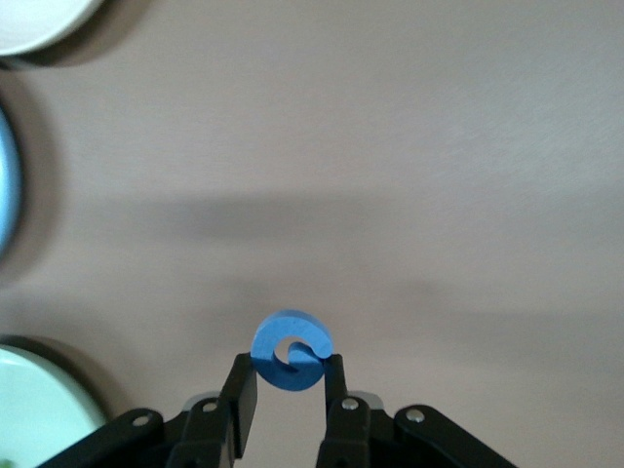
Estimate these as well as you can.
* **the point at x=198, y=429 depth (from camera):** 10.4 cm
* **measured depth of the point at x=181, y=133:** 25.0 cm
* **the point at x=172, y=152 distance from viewpoint:** 25.4 cm
* **the point at x=194, y=437 observed depth:** 9.8 cm
* **camera range to the point at x=574, y=18:** 20.2 cm
* **lens-to-point at x=462, y=49 distance:** 21.4 cm
* **the point at x=198, y=429 → the point at x=61, y=110 length:** 26.2 cm
